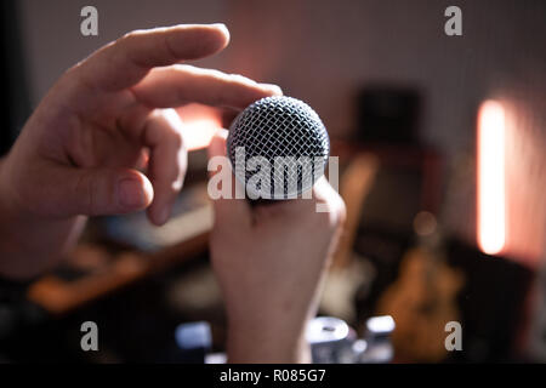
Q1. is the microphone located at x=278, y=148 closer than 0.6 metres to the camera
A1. yep

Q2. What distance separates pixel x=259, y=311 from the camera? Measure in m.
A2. 0.34

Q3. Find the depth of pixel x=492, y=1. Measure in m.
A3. 0.34

